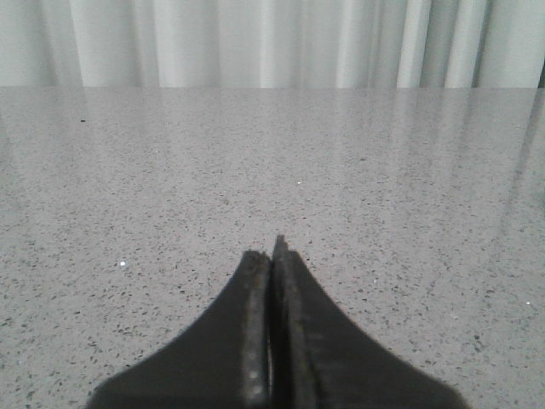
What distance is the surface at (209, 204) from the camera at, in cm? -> 33 cm
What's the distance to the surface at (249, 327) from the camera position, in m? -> 0.08 m
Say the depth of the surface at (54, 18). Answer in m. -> 0.71 m
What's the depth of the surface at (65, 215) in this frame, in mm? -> 313 mm
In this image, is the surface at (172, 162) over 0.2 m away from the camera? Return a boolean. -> true
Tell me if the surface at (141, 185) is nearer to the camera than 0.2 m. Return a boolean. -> false
